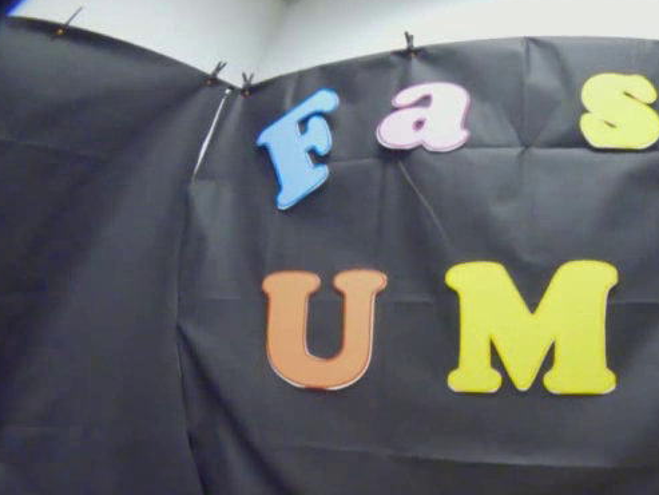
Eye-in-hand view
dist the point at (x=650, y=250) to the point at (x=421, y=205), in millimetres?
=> 514 mm.
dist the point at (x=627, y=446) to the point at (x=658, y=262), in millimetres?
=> 439 mm.
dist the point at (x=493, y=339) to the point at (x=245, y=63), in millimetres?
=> 1569 mm.
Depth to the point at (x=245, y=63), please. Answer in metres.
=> 1.63 m.
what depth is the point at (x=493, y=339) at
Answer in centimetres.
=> 80 cm.
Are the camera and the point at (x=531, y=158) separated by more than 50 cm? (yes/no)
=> Yes.
